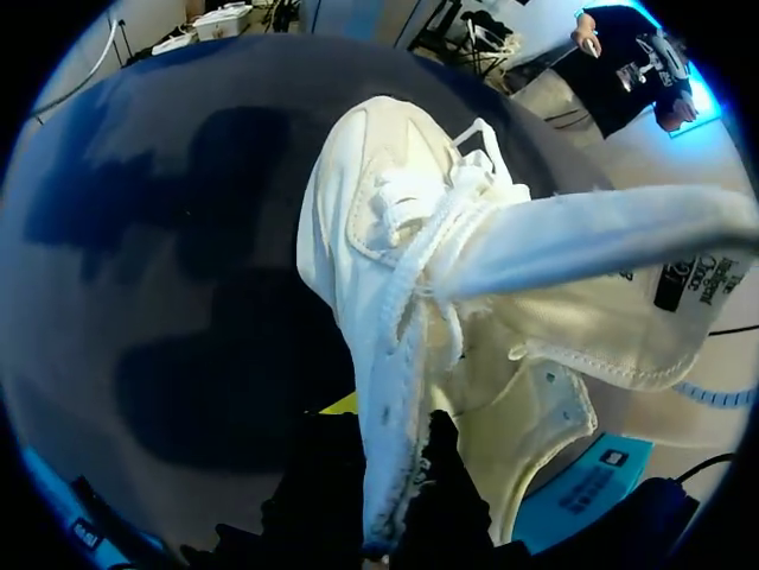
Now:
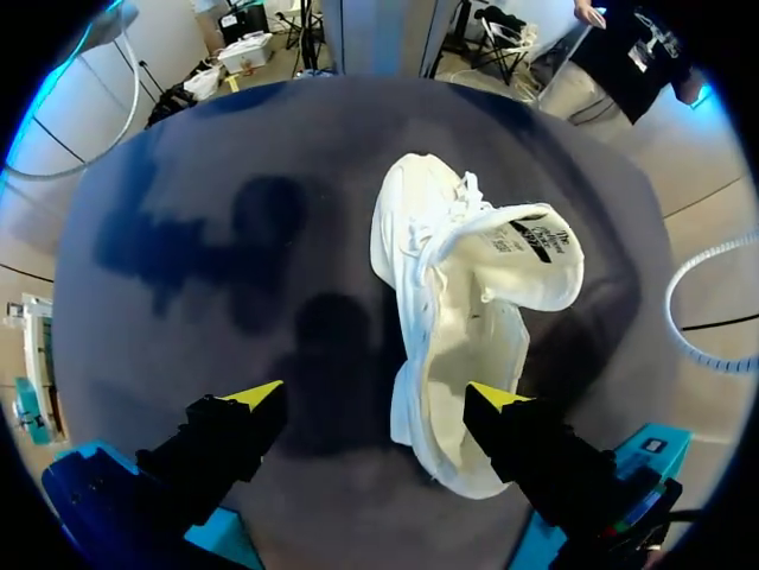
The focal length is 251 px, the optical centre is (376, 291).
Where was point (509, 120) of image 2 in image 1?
[482, 105]
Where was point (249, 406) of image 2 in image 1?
on the gripper
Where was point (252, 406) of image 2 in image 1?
on the gripper
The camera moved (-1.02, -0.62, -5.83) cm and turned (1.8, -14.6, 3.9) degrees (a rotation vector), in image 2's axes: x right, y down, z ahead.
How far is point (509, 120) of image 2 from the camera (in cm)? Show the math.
In image 1: (482, 105)
Lens distortion: too large to triangulate
Depth by eye ≈ 29.4 cm
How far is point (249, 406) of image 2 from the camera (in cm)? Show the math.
In image 1: it moves with the camera, so can't triangulate
Depth by eye ≈ 7.2 cm
